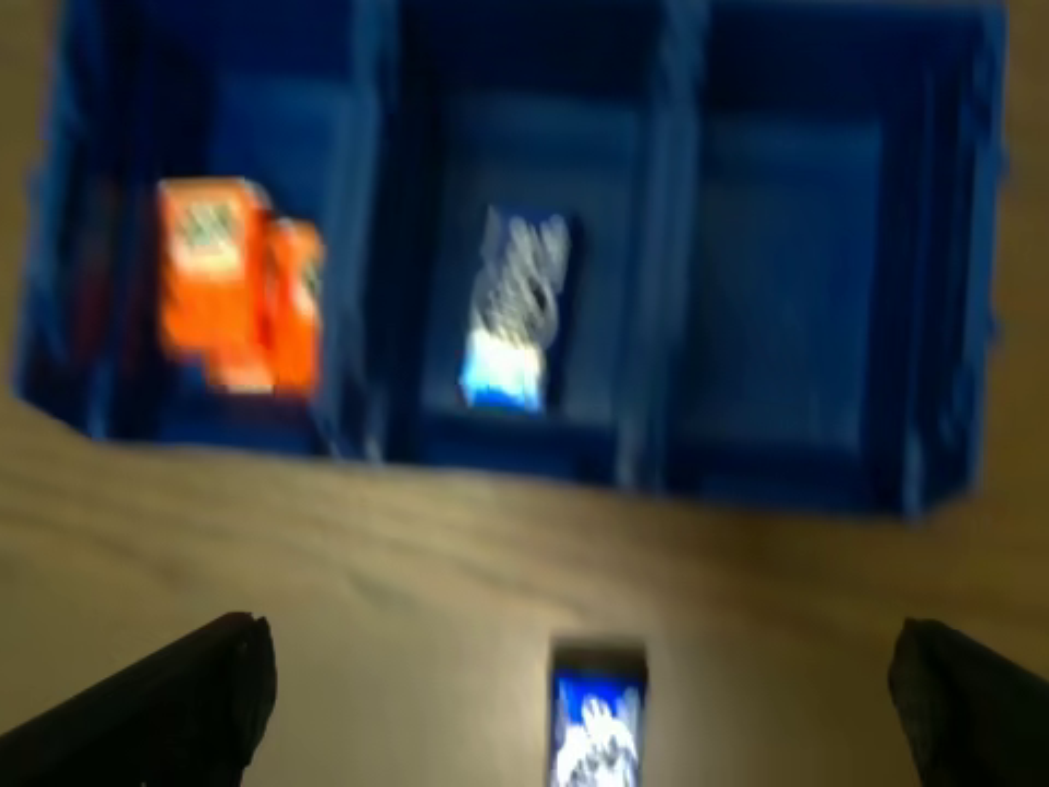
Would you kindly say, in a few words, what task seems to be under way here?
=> Sorting small packets into compartments.
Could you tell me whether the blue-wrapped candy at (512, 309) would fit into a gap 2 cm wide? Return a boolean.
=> False
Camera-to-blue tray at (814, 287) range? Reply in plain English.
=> Seen from the camera, the blue tray at (814, 287) lies at a depth of 29.6 cm.
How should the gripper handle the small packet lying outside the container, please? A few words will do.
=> Grip it gently by its sides.
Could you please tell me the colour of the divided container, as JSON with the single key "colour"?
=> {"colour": "blue"}
